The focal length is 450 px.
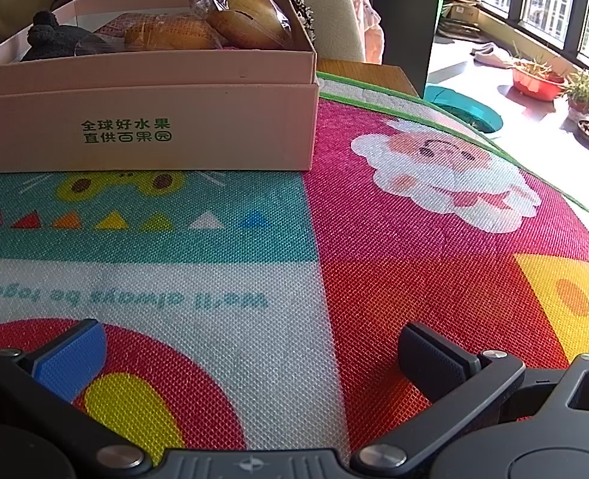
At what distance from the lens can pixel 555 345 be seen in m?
0.161

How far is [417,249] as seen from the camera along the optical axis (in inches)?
7.88

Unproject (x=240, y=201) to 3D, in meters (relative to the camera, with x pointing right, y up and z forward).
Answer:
(-0.027, 0.019, 0.221)

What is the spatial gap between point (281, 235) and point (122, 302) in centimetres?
7.7

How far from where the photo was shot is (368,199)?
22.8 centimetres

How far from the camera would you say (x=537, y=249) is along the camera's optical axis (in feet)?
0.692

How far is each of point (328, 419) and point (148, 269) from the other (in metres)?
0.096

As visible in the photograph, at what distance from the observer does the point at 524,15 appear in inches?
101.24

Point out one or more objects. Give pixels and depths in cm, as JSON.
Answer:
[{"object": "dark grey plush toy", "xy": [60, 42], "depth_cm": 21.5}]

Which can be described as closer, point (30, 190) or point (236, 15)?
point (30, 190)

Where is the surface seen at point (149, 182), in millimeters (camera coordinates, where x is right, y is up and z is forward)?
(-77, 31, 229)

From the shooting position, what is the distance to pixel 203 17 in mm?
244

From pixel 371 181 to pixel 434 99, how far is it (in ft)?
4.491

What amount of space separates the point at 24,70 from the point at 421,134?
0.820 ft

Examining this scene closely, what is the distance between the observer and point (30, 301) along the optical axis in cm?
15.9

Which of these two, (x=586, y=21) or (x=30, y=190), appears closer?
(x=30, y=190)

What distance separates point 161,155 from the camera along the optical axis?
0.751ft

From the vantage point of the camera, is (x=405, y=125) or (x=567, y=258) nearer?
(x=567, y=258)
